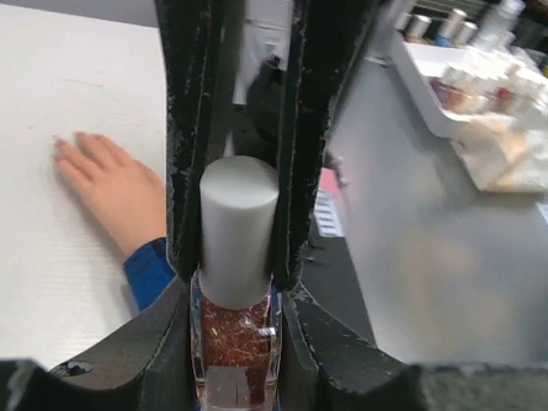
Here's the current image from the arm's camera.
After turning the image 90 degrees clockwise, is the white cylindrical cap at x=238, y=186 below or above the bottle at x=499, y=22?
Above
To put a marker next to the bottle at x=499, y=22 on the side nearest the white cylindrical cap at x=238, y=186, should it go on the right or left of the bottle at x=499, y=22 in the photo?
Left
